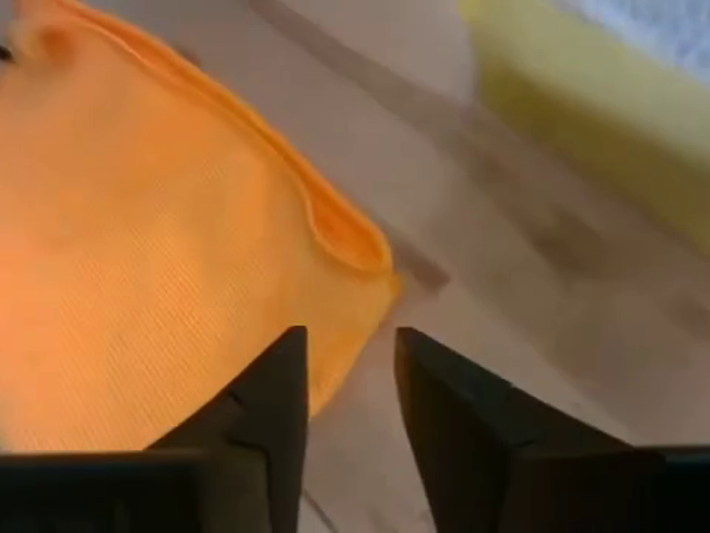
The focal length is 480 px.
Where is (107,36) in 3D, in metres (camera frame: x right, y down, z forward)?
(-0.112, -0.104, 0.207)

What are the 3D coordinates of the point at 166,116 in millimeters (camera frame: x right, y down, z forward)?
(-80, -63, 196)

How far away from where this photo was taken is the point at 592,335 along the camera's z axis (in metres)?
0.16

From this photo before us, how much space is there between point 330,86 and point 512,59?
83 mm

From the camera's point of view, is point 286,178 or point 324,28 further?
point 324,28

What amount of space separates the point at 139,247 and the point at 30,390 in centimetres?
6.8

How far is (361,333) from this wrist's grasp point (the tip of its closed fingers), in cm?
5.6

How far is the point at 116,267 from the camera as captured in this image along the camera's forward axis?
0.598ft

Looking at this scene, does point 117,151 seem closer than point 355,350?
No

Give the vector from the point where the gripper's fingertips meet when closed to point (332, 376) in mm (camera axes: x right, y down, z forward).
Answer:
(-10, 19, 53)

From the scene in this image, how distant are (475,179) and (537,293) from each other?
47 millimetres

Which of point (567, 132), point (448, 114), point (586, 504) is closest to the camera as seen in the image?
point (586, 504)

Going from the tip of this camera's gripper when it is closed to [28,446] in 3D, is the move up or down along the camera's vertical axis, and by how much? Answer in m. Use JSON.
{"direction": "down", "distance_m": 0.048}

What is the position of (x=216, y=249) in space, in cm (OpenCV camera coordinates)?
(-5.2, -0.6, 17.8)

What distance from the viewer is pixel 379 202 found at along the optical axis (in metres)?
0.18

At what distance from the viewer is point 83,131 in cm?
20.1

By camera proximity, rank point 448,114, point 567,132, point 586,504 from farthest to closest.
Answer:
point 448,114, point 567,132, point 586,504

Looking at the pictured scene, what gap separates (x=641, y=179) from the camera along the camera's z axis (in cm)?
15.5

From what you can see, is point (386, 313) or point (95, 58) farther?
point (95, 58)

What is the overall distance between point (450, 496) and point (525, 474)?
2.5 cm

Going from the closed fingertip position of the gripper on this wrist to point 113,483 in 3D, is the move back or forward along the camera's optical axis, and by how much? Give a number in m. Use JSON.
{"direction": "back", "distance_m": 0.077}

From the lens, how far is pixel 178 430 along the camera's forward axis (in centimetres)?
6.0

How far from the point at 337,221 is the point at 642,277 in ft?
0.34

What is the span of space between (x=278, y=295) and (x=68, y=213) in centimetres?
10.0

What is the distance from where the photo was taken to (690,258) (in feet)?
0.53

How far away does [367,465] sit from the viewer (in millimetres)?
161

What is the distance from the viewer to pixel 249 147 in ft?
0.61
